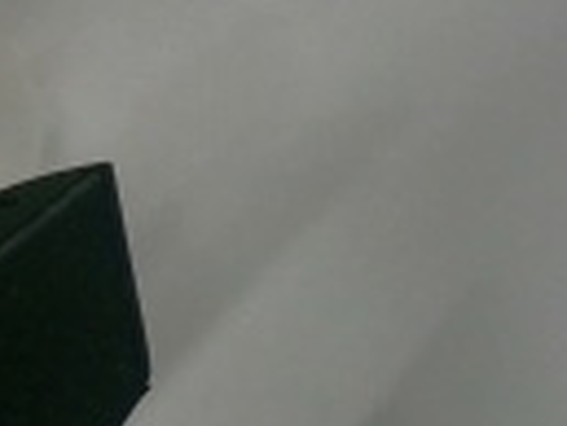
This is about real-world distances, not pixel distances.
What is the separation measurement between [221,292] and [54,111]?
0.05 metres

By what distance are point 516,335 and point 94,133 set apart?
81mm

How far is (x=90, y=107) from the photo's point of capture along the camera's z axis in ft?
0.58

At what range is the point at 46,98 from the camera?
0.589ft

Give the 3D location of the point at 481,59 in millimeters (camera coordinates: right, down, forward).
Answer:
(33, -26, 158)

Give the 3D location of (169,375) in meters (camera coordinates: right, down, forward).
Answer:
(-0.015, 0.023, 0.145)

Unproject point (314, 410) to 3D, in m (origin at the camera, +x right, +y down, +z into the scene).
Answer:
(0.005, 0.027, 0.135)

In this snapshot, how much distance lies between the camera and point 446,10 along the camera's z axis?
166 millimetres

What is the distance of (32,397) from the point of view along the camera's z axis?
0.267ft

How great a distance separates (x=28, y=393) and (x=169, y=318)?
6.9 cm

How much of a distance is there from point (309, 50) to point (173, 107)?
0.03 m

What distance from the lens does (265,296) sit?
147 mm

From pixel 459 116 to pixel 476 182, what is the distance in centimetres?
1.3

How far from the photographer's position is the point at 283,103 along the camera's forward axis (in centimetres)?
16.5

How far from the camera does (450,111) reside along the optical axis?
155 mm

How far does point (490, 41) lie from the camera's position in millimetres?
160

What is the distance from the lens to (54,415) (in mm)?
84
